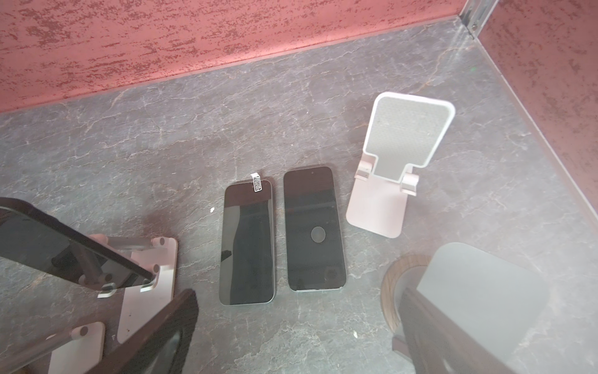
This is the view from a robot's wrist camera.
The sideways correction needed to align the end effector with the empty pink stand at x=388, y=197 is twelve centimetres right.
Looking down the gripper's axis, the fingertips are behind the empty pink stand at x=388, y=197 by seventeen centimetres.
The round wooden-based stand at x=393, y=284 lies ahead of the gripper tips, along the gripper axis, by ten centimetres.
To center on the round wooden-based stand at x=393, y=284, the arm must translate right.
